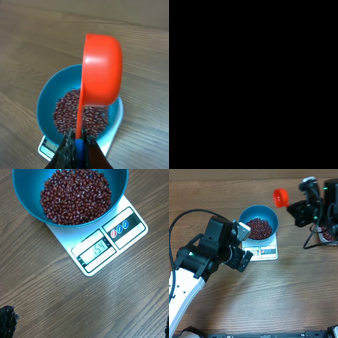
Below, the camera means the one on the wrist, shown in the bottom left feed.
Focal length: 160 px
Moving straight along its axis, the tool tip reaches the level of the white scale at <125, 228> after 230mm.
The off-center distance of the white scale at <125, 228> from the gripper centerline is 60mm to the right.
